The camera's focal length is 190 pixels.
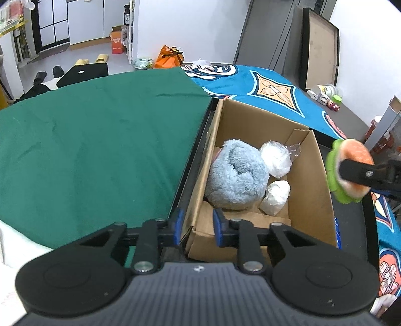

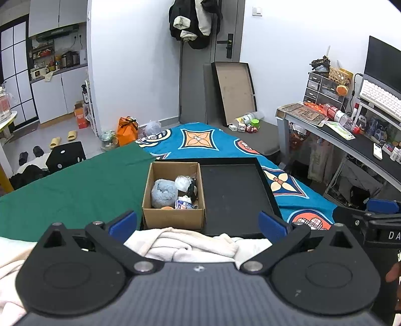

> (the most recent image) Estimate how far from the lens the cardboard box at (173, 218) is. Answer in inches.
17.3 inches
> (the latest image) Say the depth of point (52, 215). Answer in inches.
19.1 inches
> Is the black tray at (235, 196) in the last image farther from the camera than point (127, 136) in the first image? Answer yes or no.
yes
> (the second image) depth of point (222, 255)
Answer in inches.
15.5 inches
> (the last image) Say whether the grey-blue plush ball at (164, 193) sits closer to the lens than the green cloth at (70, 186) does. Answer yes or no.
yes
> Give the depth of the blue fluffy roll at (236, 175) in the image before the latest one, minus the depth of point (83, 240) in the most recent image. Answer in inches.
5.3 inches
